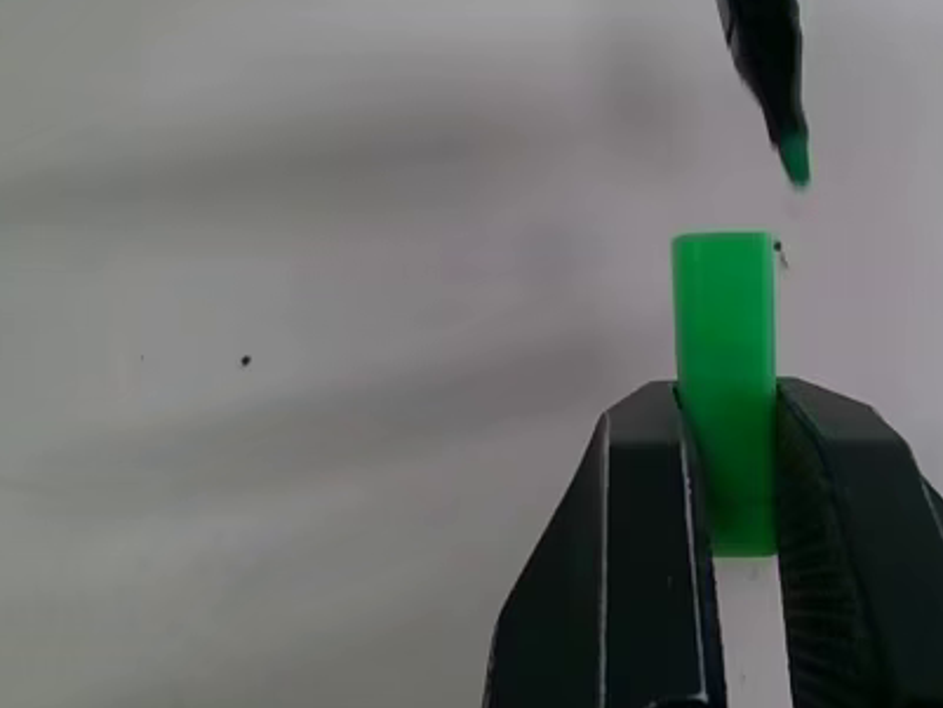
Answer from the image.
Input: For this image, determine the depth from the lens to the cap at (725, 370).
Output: The cap at (725, 370) sits about 94 mm away.
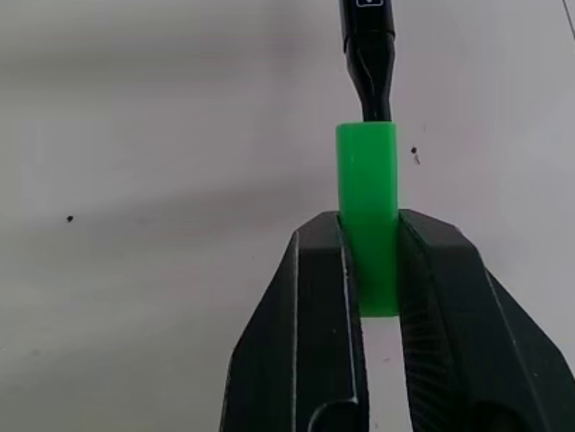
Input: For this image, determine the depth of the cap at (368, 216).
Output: The cap at (368, 216) sits about 95 mm away.
